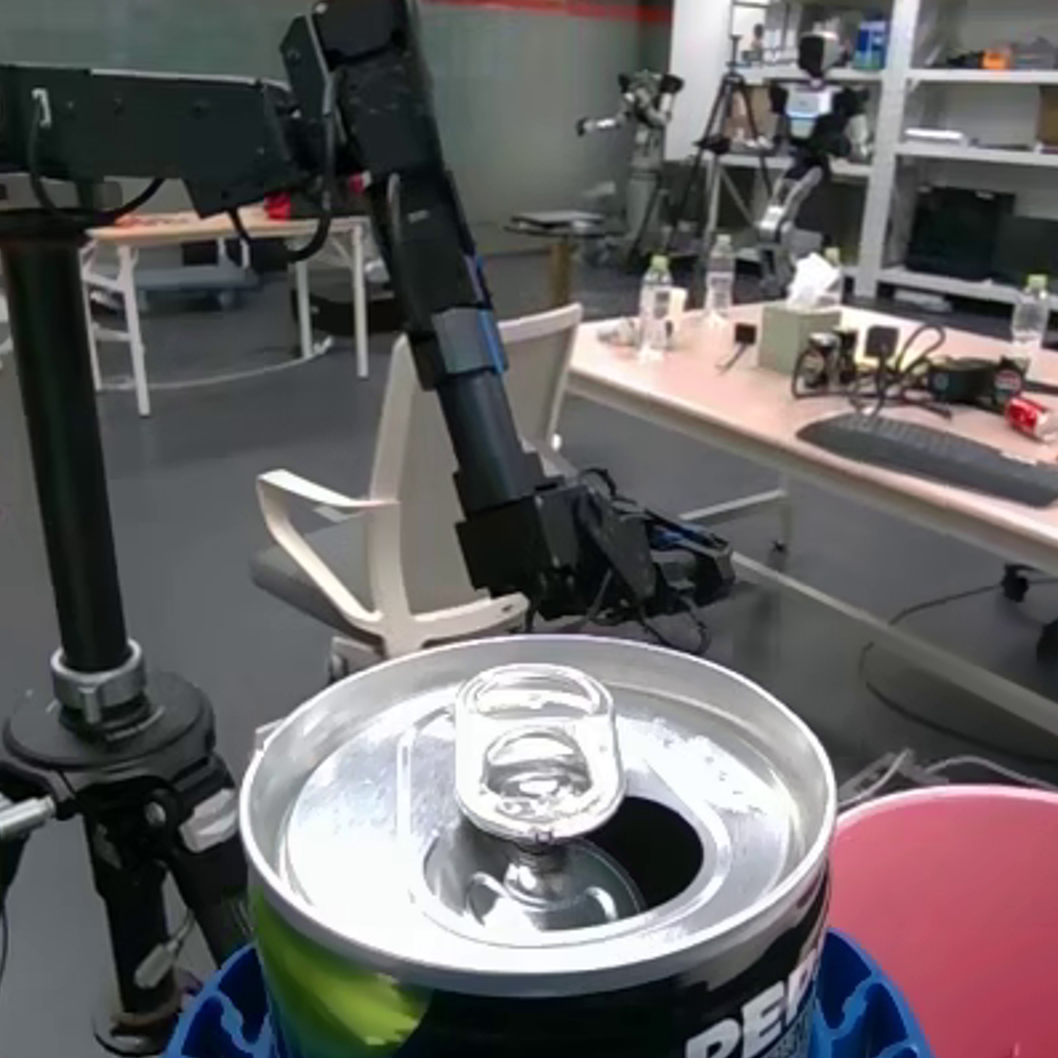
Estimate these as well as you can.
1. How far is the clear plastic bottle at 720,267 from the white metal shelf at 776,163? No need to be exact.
Roughly 417cm.
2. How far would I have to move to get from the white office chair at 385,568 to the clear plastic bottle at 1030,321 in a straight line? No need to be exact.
It comes to 140cm.
